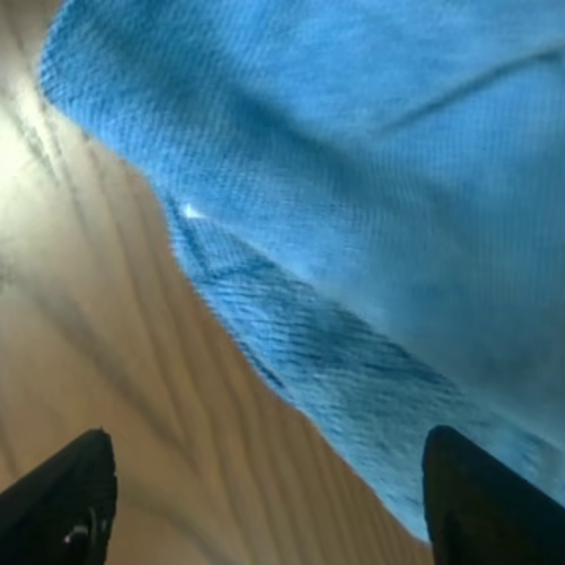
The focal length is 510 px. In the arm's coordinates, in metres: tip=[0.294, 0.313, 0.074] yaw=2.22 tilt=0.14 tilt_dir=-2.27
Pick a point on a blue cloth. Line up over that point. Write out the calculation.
Blue cloth: pixel (440, 261)
Spot straight below the gripper: (270, 322)
Gap right in the picture ≈ 0.051 m
Gap up in the picture ≈ 0.023 m
Picture right, in the arm's axes = (cos(yaw), sin(yaw)) = (cos(2.22), sin(2.22)) = (-0.605, 0.797)
Picture up, in the arm's axes = (-sin(yaw), cos(yaw)) = (-0.797, -0.605)
Move = gap right × picture right + gap up × picture up = 0.051 × (-0.605, 0.797) + 0.023 × (-0.797, -0.605) = (-0.049, 0.027) m
Target = tip + move = (0.294, 0.313) + (-0.049, 0.027) = (0.245, 0.340) m
Distance to move = √((-0.049)² + 0.027²) = 0.056 m
Lined up before moving (within 0.02 m)? 0.056 ≥ 0.02, so no
